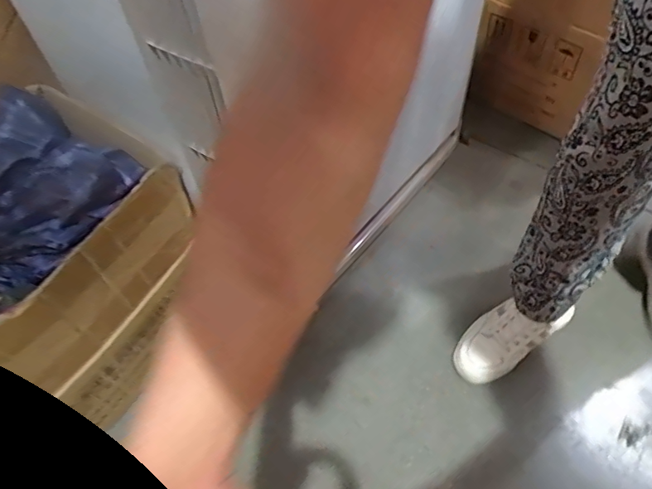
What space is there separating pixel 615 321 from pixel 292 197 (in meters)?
0.719

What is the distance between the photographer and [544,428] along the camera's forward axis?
0.665 metres

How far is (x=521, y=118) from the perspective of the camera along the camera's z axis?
0.984 meters

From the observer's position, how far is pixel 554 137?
38.39 inches

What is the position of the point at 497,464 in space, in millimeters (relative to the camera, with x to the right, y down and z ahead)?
(245, 314, 648)

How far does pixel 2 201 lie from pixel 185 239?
0.726 feet

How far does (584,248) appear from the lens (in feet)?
1.927

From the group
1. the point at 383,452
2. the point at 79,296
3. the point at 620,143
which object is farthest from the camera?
the point at 383,452

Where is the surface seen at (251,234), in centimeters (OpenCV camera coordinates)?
(-3.7, -0.5, 23.5)

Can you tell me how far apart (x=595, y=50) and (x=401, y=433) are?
77.8 centimetres

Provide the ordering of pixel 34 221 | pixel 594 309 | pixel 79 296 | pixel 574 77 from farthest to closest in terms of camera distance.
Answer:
1. pixel 574 77
2. pixel 594 309
3. pixel 34 221
4. pixel 79 296

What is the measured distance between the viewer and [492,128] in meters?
0.988

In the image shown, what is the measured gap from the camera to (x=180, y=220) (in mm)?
653

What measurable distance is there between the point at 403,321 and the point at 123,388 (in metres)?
0.440

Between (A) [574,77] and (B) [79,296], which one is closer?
(B) [79,296]

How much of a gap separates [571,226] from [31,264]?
649mm

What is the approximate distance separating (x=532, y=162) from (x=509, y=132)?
0.083 meters

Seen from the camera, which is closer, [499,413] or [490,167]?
[499,413]

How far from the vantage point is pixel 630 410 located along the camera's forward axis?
2.202 ft

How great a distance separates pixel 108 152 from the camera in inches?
24.81

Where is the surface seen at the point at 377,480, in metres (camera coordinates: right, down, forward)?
(0.073, 0.331, 0.650)

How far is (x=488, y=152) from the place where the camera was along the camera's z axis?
1002 millimetres

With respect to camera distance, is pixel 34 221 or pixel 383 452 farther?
pixel 383 452
